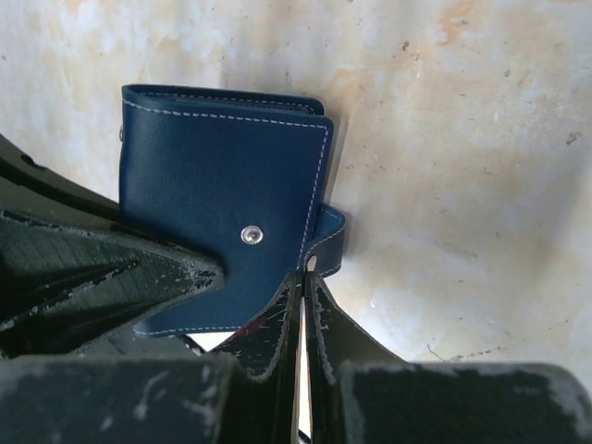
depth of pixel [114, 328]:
15.4 cm.
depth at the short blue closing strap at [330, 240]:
15.7 cm.
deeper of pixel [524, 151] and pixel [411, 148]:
Pixel [411, 148].
